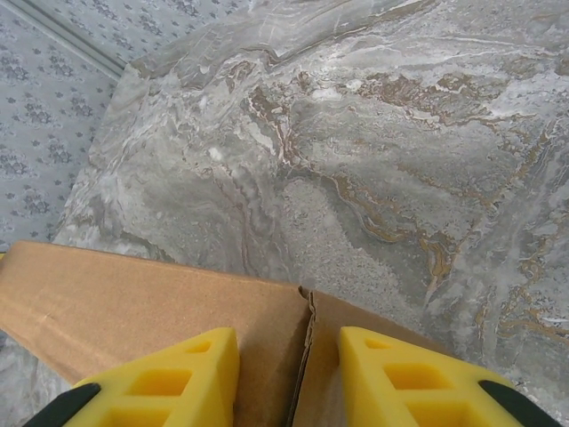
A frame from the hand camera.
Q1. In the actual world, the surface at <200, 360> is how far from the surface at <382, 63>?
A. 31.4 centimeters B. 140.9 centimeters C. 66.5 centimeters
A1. A

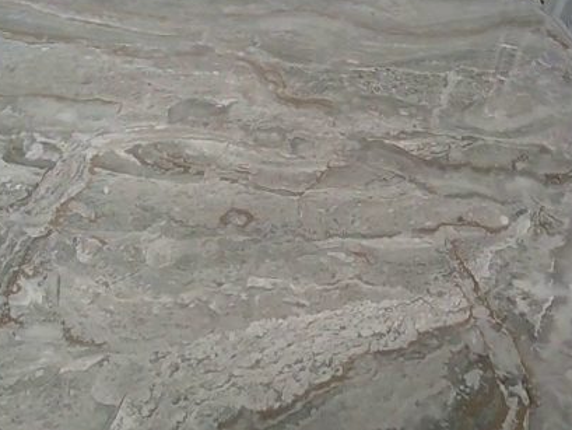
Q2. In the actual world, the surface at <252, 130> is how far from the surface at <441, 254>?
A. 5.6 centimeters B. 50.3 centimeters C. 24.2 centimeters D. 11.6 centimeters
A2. D

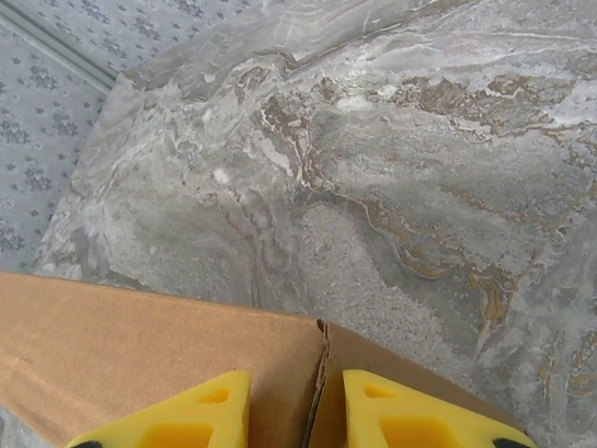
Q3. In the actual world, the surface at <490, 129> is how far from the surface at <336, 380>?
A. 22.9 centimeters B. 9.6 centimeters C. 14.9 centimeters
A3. A

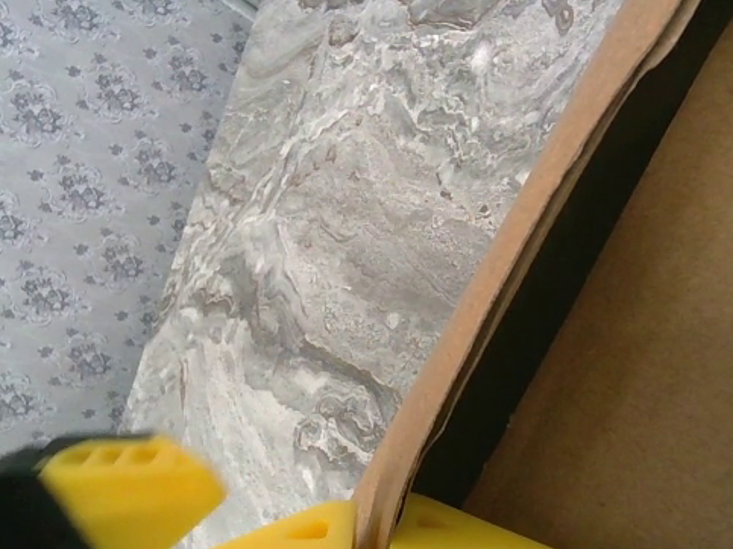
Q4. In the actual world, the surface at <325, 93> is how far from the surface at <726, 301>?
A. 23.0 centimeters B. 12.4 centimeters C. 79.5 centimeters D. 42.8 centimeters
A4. D

